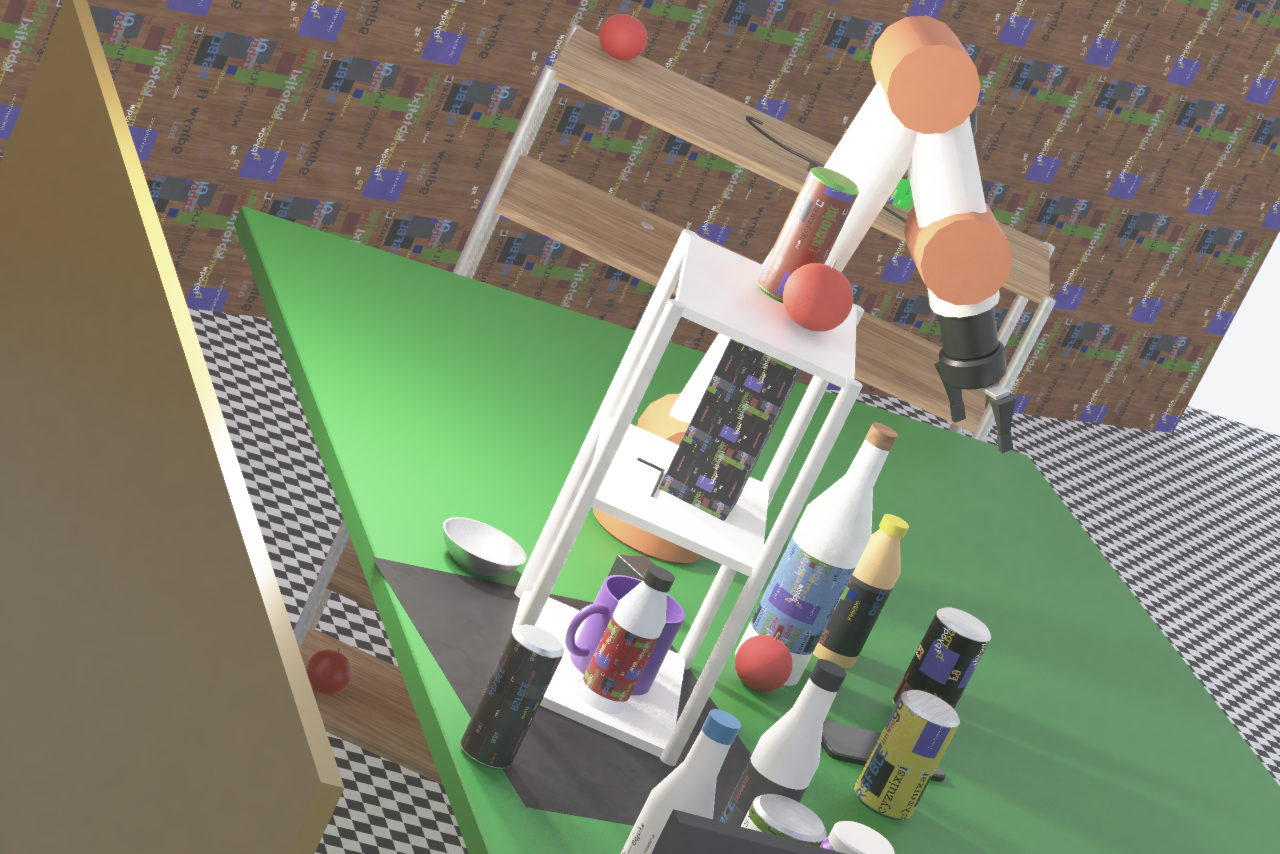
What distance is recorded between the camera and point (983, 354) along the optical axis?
3.925 meters

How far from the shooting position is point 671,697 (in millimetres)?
3601

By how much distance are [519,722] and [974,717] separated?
82.0 cm

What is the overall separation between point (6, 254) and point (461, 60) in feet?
8.412

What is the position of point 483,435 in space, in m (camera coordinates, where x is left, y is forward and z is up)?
(0.182, 4.077, -0.010)

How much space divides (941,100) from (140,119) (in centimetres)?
279.2

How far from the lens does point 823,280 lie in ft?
11.150

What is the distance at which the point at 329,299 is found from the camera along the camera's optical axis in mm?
4269

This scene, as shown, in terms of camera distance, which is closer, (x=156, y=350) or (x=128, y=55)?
(x=156, y=350)

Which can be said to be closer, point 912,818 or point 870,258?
point 912,818

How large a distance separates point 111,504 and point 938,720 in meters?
0.858

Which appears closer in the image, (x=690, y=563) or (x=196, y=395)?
(x=196, y=395)

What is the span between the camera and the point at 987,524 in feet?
14.968

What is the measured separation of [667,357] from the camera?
4.621 m

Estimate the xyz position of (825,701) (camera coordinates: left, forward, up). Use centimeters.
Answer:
(-17.2, 324.2, -25.4)

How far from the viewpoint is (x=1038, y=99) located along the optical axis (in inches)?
303.27

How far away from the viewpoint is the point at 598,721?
3474mm
